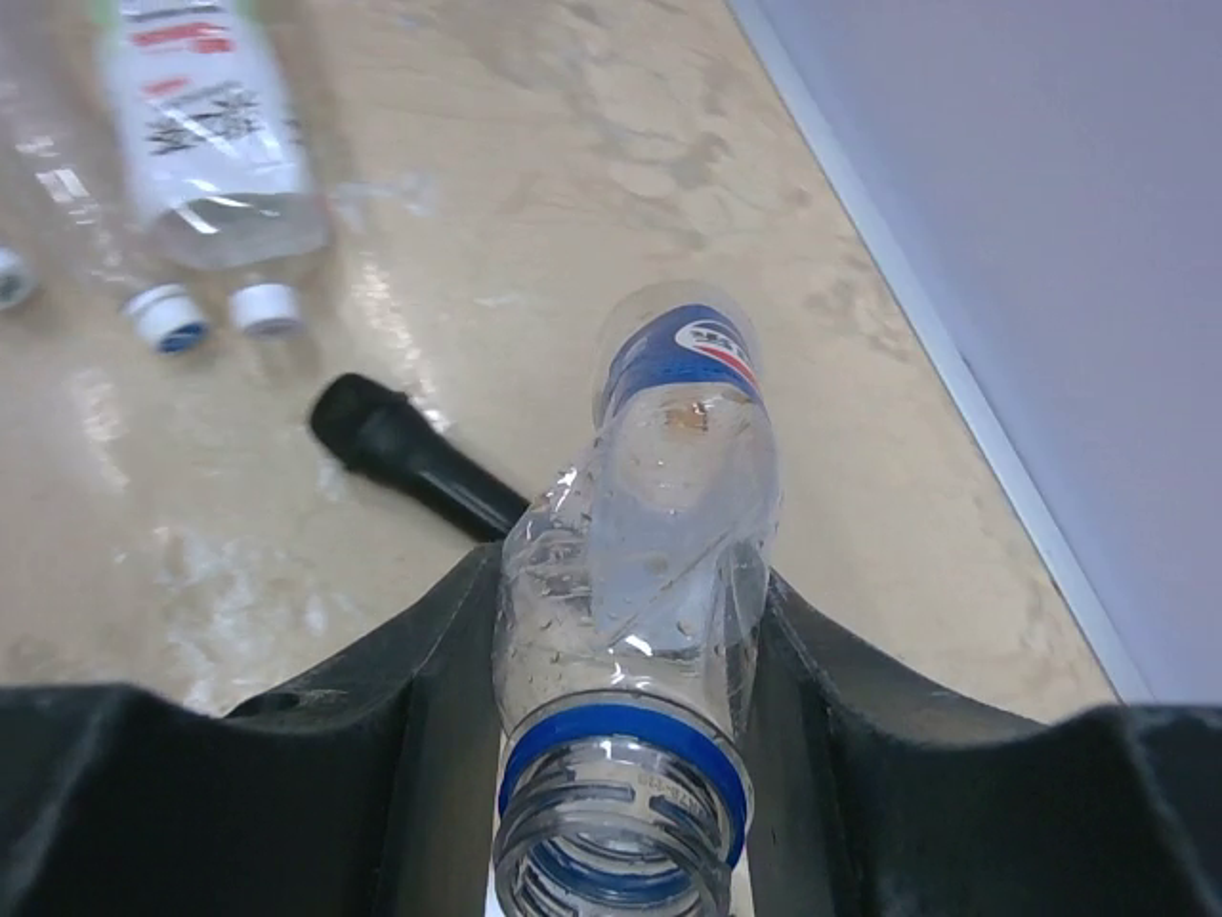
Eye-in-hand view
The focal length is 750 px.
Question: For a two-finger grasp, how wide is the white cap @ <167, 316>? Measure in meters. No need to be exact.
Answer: Around 0.03 m

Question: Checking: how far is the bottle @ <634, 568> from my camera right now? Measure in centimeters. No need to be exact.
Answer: Around 12 cm

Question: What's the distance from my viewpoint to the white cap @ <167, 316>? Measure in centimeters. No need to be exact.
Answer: Around 37 cm

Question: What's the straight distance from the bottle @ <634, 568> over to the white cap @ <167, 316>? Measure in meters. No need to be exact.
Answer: Around 0.35 m

